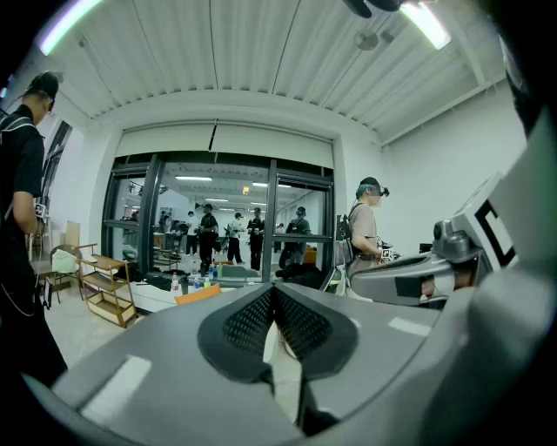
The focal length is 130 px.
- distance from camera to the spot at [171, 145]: 1.309 m
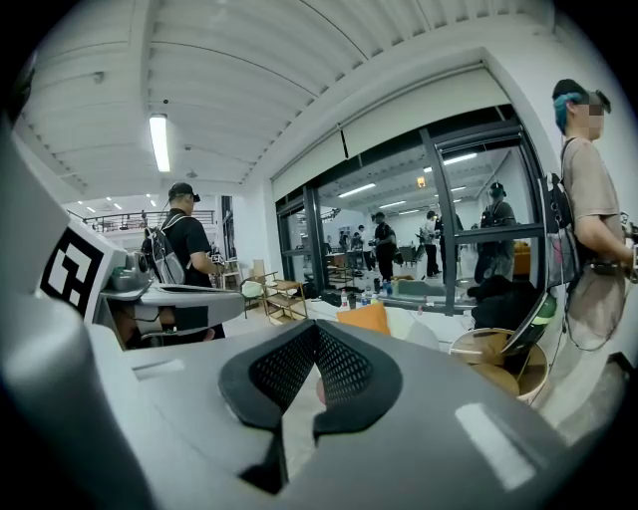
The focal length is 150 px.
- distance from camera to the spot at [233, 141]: 1.837 m
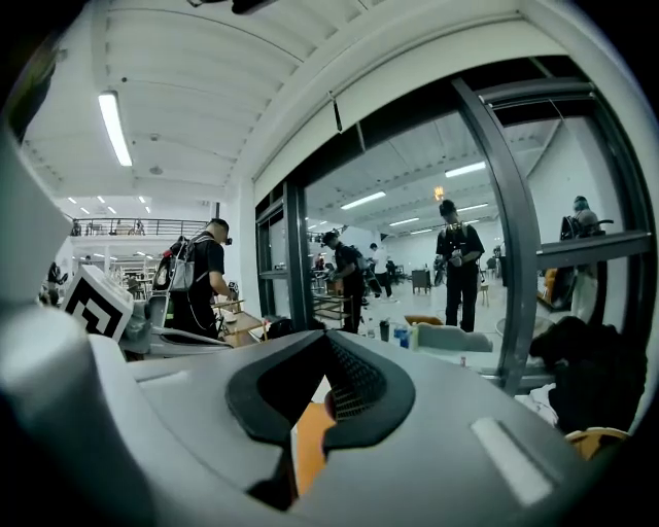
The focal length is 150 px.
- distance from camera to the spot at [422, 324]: 1.110 m
